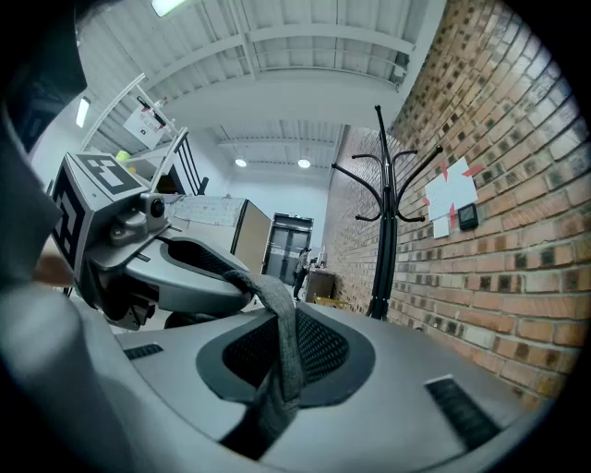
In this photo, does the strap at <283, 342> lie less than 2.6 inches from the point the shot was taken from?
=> nope
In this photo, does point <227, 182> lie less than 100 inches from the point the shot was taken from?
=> nope
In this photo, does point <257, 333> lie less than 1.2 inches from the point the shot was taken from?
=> nope
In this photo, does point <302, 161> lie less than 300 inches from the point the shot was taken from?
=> yep
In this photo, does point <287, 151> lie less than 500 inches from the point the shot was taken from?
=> yep
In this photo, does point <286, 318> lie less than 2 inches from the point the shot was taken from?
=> nope
